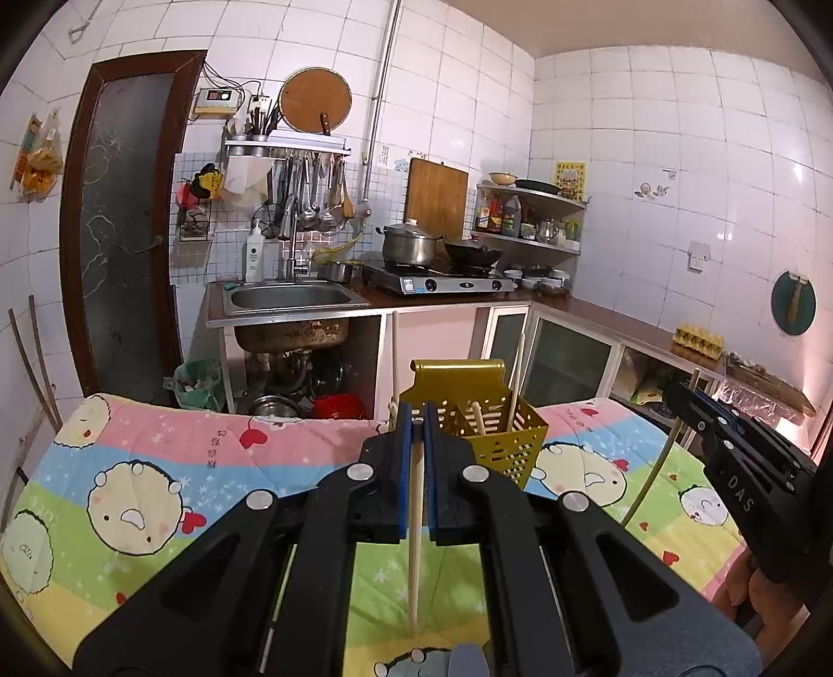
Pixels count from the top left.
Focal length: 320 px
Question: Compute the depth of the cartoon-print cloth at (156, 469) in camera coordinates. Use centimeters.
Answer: 27.6 cm.

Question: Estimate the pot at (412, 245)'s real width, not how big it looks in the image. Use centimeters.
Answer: 23.8 cm.

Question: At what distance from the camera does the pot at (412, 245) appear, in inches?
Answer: 53.3 in.

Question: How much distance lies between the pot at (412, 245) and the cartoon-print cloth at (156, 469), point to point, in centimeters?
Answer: 124.4 cm.

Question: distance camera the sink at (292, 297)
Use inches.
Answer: 45.3 in.

